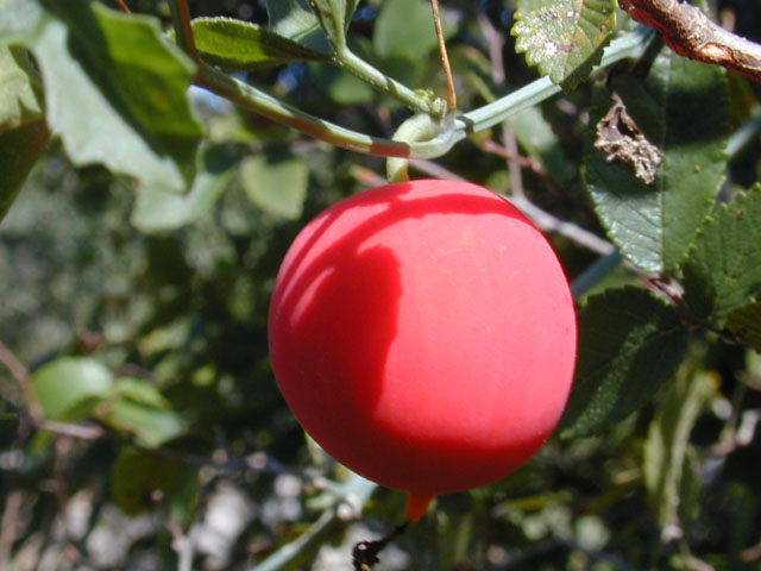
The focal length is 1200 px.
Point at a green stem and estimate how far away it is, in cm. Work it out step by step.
Location: (391, 87)
Endpoints: (199, 83), (645, 48)
Span in the image = √((645 - 199)² + (83 - 48)²) = 447 px
Real span ≈ 4.4 cm
Distance from the camera = focal length × real span / span in the image = 1200 × 4.4 / 447 = 11.8 cm
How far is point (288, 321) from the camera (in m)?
0.12
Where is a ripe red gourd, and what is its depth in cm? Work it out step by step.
Location: (423, 337)
Endpoints: (359, 194), (490, 482)
Span in the image = √((490 - 359)² + (482 - 194)²) = 316 px
Real span ≈ 3.1 cm
Distance from the camera = focal length × real span / span in the image = 1200 × 3.1 / 316 = 11.8 cm
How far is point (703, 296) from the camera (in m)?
0.14
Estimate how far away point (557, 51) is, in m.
0.12
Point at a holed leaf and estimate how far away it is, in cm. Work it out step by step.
Location: (681, 167)
Endpoints: (639, 267), (681, 57)
Span in the image = √((681 - 639)² + (267 - 57)²) = 214 px
Real span ≈ 2.6 cm
Distance from the camera = focal length × real span / span in the image = 1200 × 2.6 / 214 = 14.6 cm
